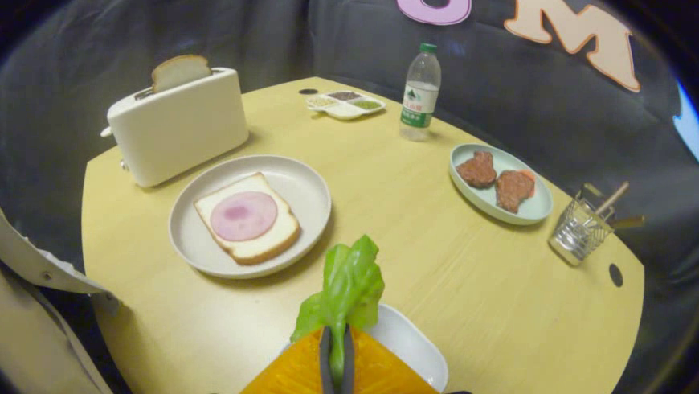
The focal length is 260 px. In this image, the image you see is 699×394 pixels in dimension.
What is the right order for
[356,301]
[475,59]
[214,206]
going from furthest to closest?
1. [475,59]
2. [214,206]
3. [356,301]

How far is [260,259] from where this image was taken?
0.26 m

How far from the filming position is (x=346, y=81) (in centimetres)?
84.6

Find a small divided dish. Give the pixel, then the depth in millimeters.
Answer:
[344,103], 593 millimeters

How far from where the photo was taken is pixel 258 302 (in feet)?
0.77

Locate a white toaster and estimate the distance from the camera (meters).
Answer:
(178, 125), 0.325 meters

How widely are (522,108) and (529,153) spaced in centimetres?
13.4

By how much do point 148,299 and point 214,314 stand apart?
0.10 meters

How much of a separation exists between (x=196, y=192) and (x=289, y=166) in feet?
0.46

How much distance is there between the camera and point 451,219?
0.35 meters

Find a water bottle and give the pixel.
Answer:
(422, 91)

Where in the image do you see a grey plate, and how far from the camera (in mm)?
(303, 180), 361 mm

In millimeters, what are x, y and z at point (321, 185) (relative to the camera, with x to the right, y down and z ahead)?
(-35, -18, 337)

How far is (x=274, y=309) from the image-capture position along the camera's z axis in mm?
231

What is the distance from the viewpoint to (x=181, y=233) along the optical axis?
270 millimetres

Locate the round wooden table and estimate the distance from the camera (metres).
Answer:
(478,292), 0.261 metres

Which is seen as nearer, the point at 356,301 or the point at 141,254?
the point at 356,301

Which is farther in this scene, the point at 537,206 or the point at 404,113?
the point at 404,113

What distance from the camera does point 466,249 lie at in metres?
0.31

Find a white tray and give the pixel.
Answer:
[414,344]

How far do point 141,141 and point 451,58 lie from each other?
0.71 m

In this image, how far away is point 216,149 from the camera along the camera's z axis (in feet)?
1.33

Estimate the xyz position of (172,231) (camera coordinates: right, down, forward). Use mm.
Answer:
(-206, 39, 254)
